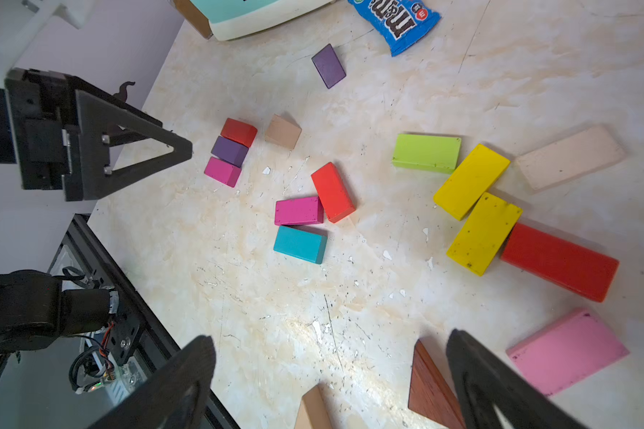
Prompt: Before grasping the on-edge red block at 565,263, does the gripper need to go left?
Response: nope

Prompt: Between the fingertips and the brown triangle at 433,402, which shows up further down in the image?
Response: the brown triangle at 433,402

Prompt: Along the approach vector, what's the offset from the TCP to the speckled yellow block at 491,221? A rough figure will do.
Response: about 11 centimeters

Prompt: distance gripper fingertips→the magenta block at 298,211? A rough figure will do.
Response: about 20 centimeters

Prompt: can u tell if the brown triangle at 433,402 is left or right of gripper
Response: right

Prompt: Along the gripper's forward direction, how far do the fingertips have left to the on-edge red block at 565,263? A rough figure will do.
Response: about 8 centimeters

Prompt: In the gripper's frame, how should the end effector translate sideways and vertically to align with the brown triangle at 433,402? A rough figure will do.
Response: 8 centimeters to the right, 11 centimeters down

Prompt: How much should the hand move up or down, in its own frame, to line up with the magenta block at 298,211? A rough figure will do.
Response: 4 centimeters down

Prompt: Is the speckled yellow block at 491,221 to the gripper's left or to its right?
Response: right

